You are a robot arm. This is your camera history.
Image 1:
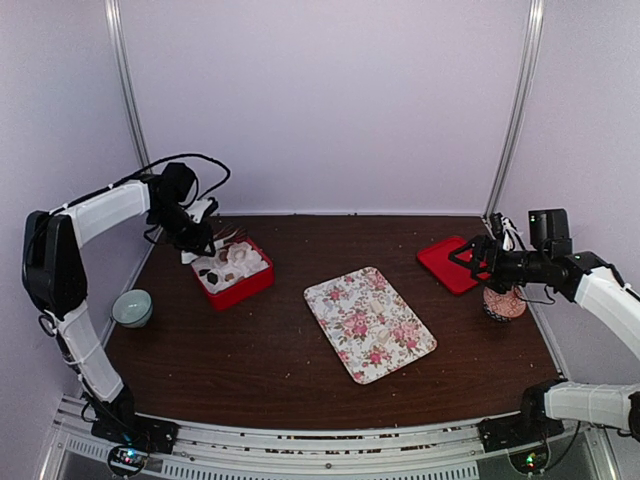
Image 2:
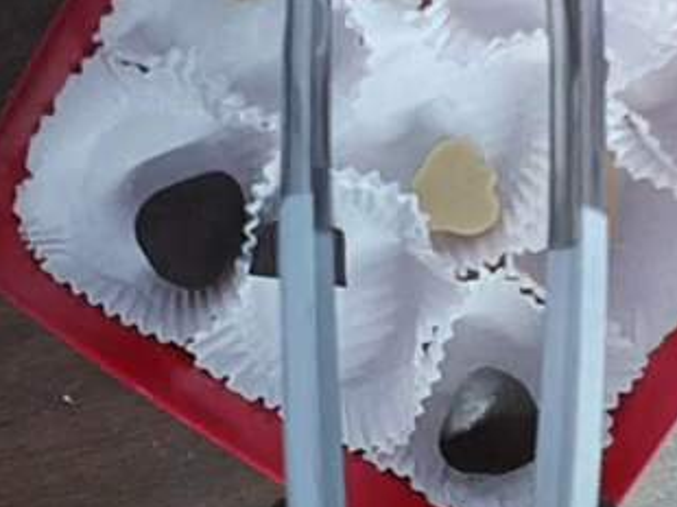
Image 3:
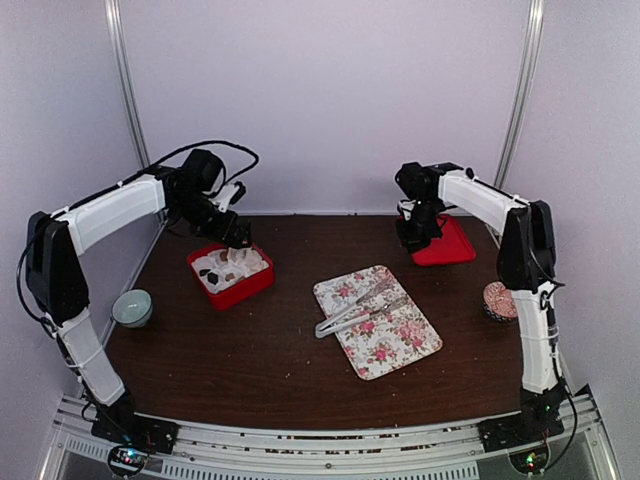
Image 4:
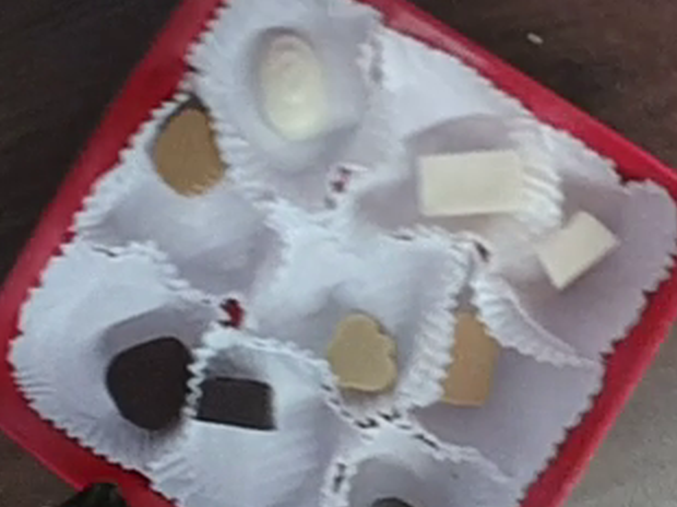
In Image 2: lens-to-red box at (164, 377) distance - 174mm
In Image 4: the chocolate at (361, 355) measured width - 23mm
